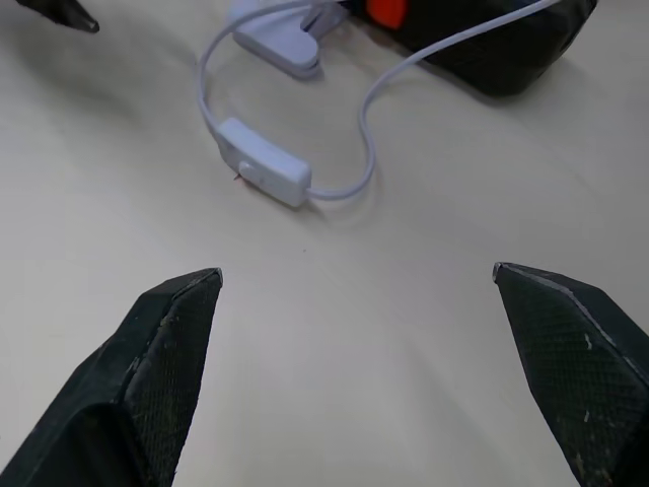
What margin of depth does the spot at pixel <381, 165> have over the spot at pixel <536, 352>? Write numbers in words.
Seventeen centimetres.

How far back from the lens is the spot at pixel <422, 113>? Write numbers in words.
Twenty-nine centimetres.

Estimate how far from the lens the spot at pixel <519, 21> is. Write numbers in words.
Twenty-six centimetres.

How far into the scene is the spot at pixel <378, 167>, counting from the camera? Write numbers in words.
Twenty-five centimetres.

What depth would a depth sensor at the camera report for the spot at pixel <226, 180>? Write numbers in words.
Twenty-two centimetres.

